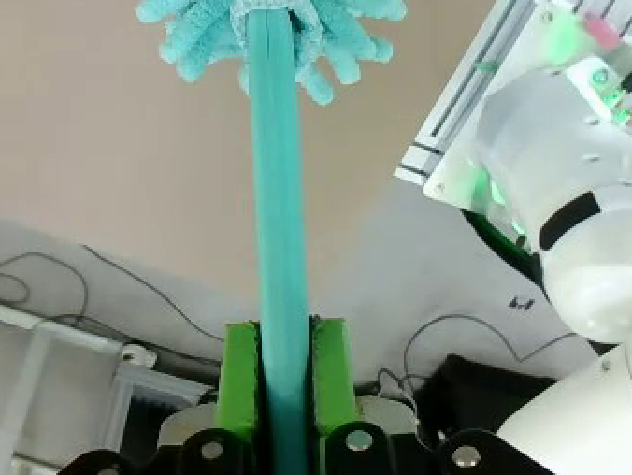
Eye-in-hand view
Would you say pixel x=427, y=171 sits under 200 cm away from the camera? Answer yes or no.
yes
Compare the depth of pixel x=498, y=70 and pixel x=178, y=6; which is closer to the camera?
pixel x=178, y=6
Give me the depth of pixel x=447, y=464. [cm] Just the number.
10.3
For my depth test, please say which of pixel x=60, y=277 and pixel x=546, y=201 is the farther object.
pixel x=60, y=277
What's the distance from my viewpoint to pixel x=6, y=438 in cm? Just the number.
169.8
